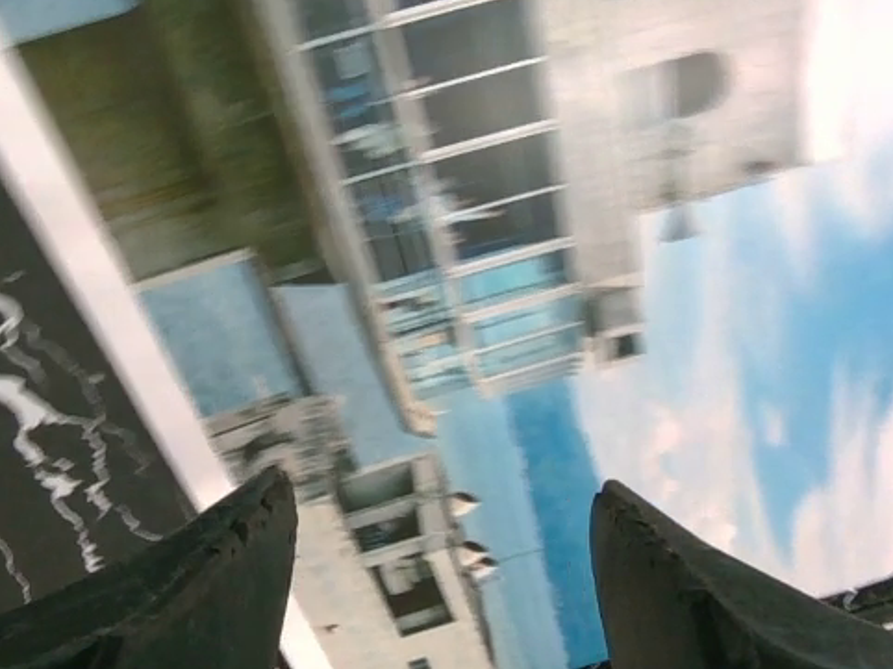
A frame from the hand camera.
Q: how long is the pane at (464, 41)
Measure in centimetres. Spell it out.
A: Three centimetres
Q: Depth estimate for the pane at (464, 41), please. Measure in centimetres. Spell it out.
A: Twenty-one centimetres
